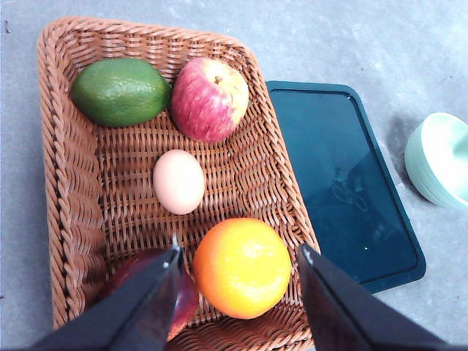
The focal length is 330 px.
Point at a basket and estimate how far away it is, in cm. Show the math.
Position in the image: (106, 216)
Opposite edges: (46, 191), (293, 176)
Apparent size = √((293 - 46)² + (191 - 176)²) = 247 px
Real size ≈ 19.7 cm
Depth = focal length × real size / apparent size = 330 × 19.7 / 247 = 26.3 cm
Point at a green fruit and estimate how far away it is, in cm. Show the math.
Position in the image: (118, 91)
Opposite edges: (120, 58), (120, 126)
Apparent size = 126 - 58 = 68 px
Real size ≈ 5.6 cm
Depth = focal length × real size / apparent size = 330 × 5.6 / 68 = 27.2 cm
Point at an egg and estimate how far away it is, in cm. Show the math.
Position in the image: (178, 173)
Opposite edges: (178, 150), (178, 214)
Apparent size = 214 - 150 = 64 px
Real size ≈ 5.7 cm
Depth = focal length × real size / apparent size = 330 × 5.7 / 64 = 29.4 cm
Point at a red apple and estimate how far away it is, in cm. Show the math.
Position in the image: (210, 91)
Opposite edges: (190, 137), (226, 64)
Apparent size = √((226 - 190)² + (137 - 64)²) = 81 px
Real size ≈ 7.6 cm
Depth = focal length × real size / apparent size = 330 × 7.6 / 81 = 31.0 cm
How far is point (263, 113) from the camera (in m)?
0.327
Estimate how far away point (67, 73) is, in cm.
27.8
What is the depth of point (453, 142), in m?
0.495
